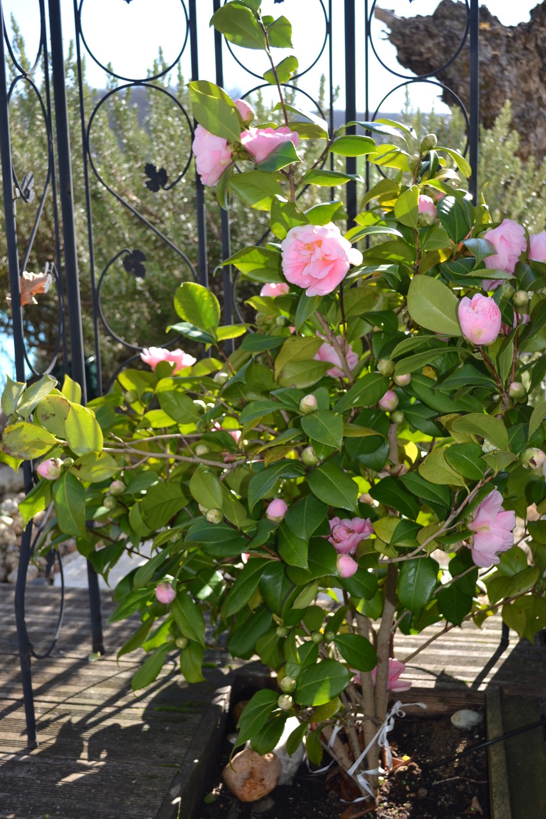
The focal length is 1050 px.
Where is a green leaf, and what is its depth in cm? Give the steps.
Pixel: (70, 505)
Endpoints: (64, 471), (75, 535)
Size in pixels = √((75 - 64)² + (535 - 471)²) = 65 px
Actual size ≈ 7.5 cm
Distance from the camera = focal length × actual size / size in pixels = 1050 × 7.5 / 65 = 121.2 cm
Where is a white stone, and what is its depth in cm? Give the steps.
Pixel: (285, 756)
Endpoints: (287, 784), (290, 716)
Size in pixels = √((290 - 287)² + (784 - 716)²) = 68 px
Actual size ≈ 9.7 cm
Distance from the camera = focal length × actual size / size in pixels = 1050 × 9.7 / 68 = 149.8 cm
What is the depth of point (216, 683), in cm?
168.8
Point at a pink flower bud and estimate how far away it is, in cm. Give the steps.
Pixel: (479, 319)
Endpoints: (473, 295), (485, 344)
Size in pixels = √((485 - 473)² + (344 - 295)²) = 50 px
Actual size ≈ 5.1 cm
Distance from the camera = focal length × actual size / size in pixels = 1050 × 5.1 / 50 = 107.1 cm
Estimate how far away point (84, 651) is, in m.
1.836
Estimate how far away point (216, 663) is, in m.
1.754
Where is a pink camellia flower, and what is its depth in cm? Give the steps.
Pixel: (317, 257)
Endpoints: (282, 254), (361, 261)
Size in pixels = √((361 - 282)² + (261 - 254)²) = 79 px
Actual size ≈ 8.4 cm
Distance from the camera = focal length × actual size / size in pixels = 1050 × 8.4 / 79 = 111.6 cm
